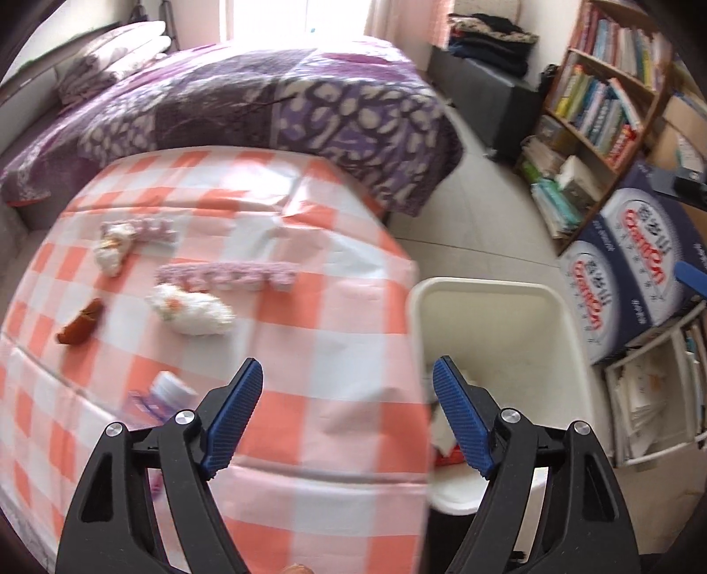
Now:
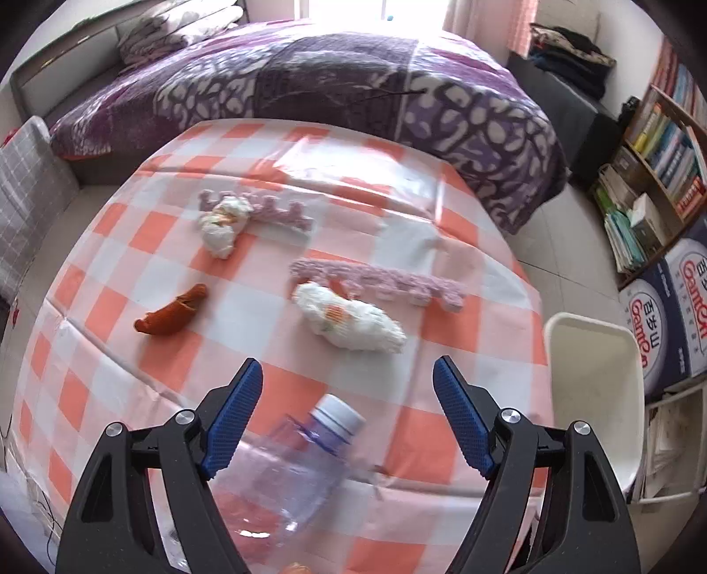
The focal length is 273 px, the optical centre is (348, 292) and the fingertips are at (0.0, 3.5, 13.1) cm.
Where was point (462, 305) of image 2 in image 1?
[291, 283]
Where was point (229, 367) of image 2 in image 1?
[117, 362]
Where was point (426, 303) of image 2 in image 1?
[258, 286]
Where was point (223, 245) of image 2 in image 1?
[110, 265]
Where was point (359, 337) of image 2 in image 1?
[191, 323]
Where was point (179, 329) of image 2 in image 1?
[86, 338]
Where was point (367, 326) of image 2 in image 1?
[194, 311]
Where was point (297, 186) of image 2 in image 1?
[170, 207]
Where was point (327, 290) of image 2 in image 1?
[174, 287]
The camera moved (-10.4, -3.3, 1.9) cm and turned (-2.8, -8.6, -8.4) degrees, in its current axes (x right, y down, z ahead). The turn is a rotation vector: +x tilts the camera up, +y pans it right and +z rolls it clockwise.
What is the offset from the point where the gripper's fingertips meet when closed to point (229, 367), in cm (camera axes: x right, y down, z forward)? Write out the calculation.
Match in image 1: (117, 362)
Lens distortion: too large to triangulate
Depth ≈ 19.6 cm
Right of the camera ≈ -9.5 cm
Down from the camera ≈ 5.9 cm
From the fingertips = (right, down, depth) - fingertips = (-9.5, 5.9, 19.6) - (0.0, 3.5, 13.1) = (-9.5, 2.4, 6.5) cm
Between the fingers? no
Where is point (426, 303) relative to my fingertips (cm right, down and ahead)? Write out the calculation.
Match in image 1: (258, 286)
Lens distortion: small
Without the rotation = (258, 286) rotated by (2.8, 8.6, 8.4) degrees = (304, 263)
Parallax in x = 304 - 426 = -122 px
Pixels from centre = 304 - 348 = -44 px
Depth = (focal length · move right - pixels from centre · move ahead) / parallax = (273 · (-10.4) - (-44) · 1.9) / (-122) = (-2839.2 - (-83.6)) / (-122) = -2755.6 / (-122) = 22.6 cm
Right of the camera = (x - centre x) · depth / focal length = (426 - 348) · 22.6 / 273 = 6.5 cm
Down from the camera = (y - centre y) · depth / focal length = (303 - 292) · 22.6 / 273 = 0.9 cm
From the fingertips = (right, down, depth) - fingertips = (6.5, 0.9, 22.6) - (0.0, 3.5, 13.1) = (6.5, -2.6, 9.5) cm
Between the fingers? no
